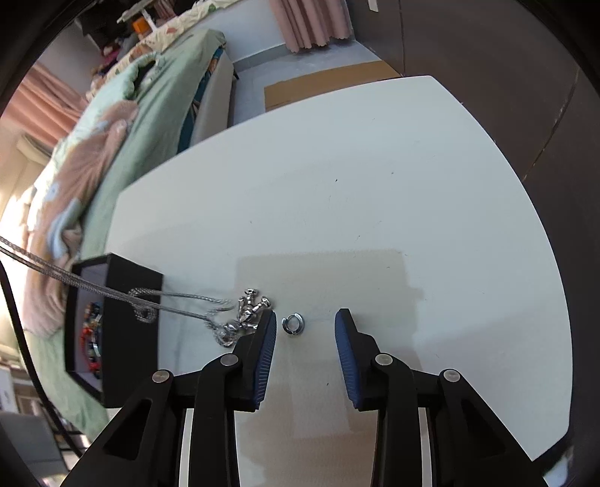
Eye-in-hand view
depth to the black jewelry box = 130 millimeters
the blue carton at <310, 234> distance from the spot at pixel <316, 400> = blue carton not found
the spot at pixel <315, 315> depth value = 134 millimeters
